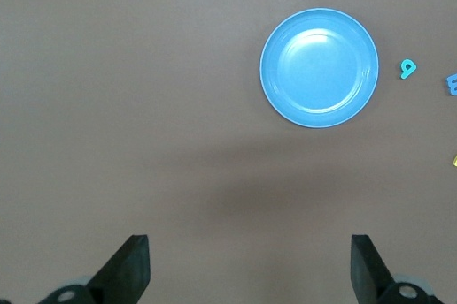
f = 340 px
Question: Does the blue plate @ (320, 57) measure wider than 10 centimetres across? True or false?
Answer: True

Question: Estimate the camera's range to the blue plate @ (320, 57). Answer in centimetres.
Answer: 58.1

